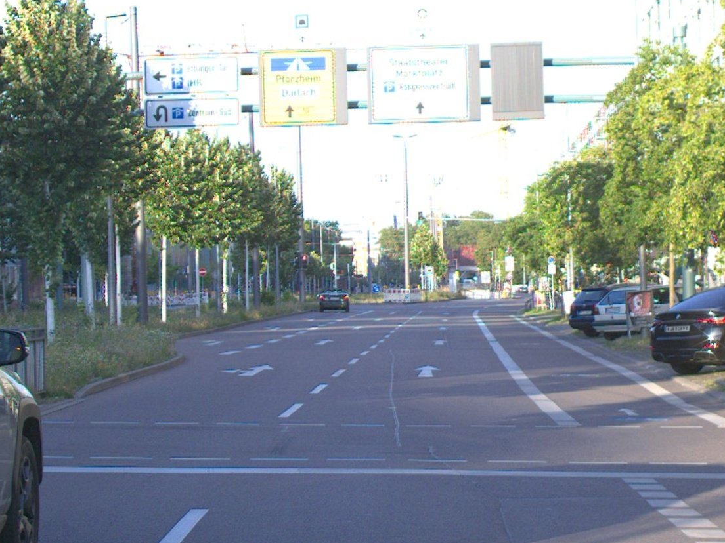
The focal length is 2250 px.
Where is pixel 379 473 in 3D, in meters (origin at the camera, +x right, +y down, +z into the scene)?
(0.14, 1.63, 18.20)

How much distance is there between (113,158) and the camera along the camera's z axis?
4368cm

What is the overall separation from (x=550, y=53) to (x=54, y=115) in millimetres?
15995

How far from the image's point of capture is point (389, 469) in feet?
60.8

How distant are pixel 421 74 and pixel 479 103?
1578 mm

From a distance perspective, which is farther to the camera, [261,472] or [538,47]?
[538,47]

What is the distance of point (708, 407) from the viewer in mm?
28321

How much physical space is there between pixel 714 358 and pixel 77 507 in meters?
22.2

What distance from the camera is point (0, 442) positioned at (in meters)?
10.0

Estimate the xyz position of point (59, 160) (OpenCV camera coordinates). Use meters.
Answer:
(-5.80, -2.12, 43.01)

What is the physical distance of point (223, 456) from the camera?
20.1 meters

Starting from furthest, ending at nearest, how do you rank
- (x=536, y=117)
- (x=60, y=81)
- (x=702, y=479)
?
(x=536, y=117) → (x=60, y=81) → (x=702, y=479)

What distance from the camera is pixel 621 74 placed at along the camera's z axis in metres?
55.6

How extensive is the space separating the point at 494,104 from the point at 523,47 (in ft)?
5.16

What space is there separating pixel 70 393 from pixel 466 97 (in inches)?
1072

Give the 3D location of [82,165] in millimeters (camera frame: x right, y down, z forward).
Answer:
(-5355, -2021, 42993)

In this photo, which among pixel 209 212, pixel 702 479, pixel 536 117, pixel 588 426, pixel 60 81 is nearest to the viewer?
pixel 702 479

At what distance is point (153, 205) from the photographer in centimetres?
6336

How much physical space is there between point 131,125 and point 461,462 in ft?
84.1

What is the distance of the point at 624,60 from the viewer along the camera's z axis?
2205 inches

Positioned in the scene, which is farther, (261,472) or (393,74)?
(393,74)

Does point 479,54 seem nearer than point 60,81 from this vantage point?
No

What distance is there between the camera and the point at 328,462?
19.4 m
